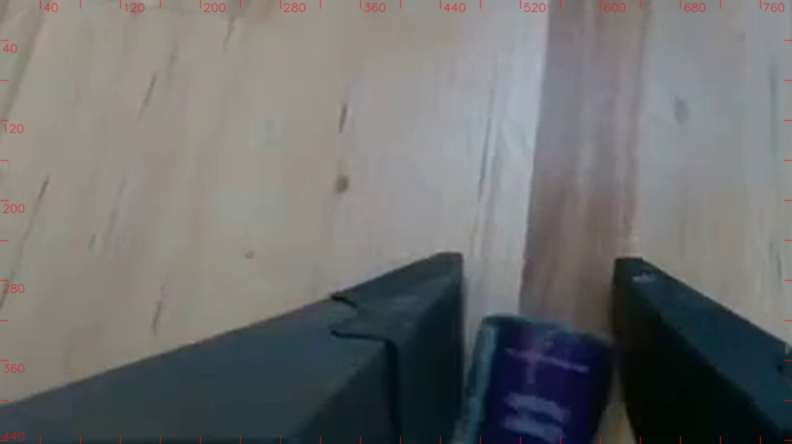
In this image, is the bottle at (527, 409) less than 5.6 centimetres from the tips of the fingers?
Yes
